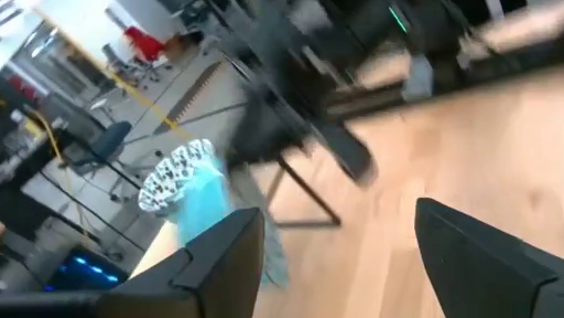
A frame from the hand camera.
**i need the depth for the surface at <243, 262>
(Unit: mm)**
~84 mm

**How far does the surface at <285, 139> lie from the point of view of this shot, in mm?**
~289 mm

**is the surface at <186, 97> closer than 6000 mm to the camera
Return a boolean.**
true

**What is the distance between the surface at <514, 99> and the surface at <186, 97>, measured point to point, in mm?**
~4258 mm

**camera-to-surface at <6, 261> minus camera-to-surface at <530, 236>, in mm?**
~2010 mm

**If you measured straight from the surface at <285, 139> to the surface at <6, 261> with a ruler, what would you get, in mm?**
~2818 mm

